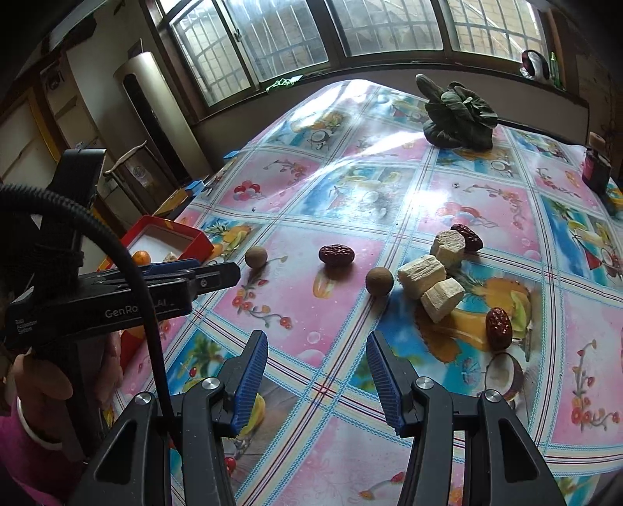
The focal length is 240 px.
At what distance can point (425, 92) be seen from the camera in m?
0.281

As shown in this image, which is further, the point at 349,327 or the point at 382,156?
the point at 382,156

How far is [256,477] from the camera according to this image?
112 mm

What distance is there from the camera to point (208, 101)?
152.9cm

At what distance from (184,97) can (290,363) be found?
2.230m

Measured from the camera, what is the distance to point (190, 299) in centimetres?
11.4

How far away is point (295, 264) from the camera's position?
0.738ft

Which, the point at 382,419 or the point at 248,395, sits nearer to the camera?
the point at 248,395

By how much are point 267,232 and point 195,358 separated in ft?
0.522

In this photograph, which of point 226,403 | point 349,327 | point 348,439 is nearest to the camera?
point 226,403

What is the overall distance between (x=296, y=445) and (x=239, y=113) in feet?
6.057

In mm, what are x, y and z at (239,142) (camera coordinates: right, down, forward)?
(-568, -1031, 1568)

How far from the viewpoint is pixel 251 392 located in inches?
3.14

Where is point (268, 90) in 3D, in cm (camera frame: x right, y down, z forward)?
(-27.5, -113.8, 112.1)

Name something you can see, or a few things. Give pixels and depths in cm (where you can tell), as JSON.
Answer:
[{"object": "leafy green vegetable", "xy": [458, 116], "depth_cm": 26.0}, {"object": "brown fruit", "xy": [379, 280], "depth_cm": 16.4}, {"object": "dark red jar", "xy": [595, 167]}, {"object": "date", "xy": [336, 255], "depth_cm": 19.6}]

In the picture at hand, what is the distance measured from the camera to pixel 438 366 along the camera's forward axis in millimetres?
130

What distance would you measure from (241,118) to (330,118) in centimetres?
142.3

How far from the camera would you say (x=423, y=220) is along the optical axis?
0.210 metres
